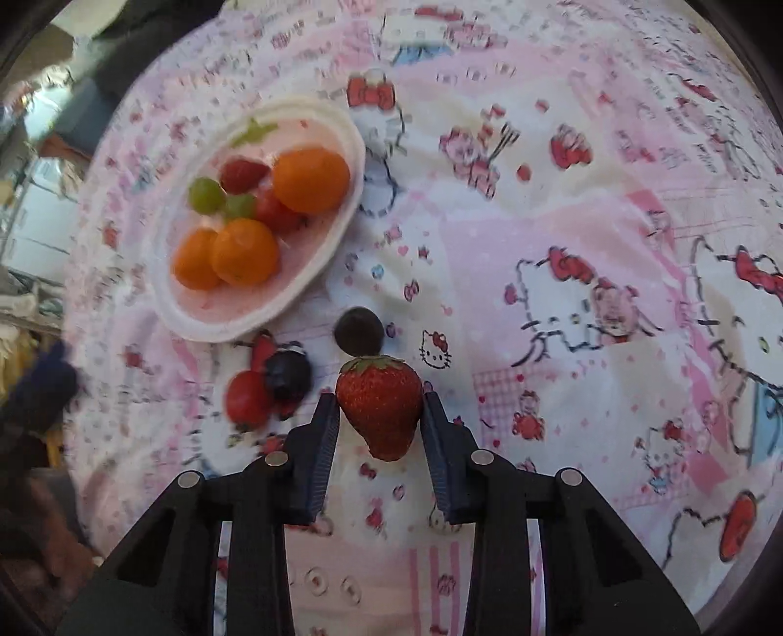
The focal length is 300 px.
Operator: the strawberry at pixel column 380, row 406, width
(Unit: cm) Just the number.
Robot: 3.2
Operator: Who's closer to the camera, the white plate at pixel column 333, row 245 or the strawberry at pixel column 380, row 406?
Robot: strawberry
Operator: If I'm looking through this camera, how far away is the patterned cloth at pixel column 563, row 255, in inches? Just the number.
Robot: 4.8
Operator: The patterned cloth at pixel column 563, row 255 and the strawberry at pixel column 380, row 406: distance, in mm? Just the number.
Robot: 109
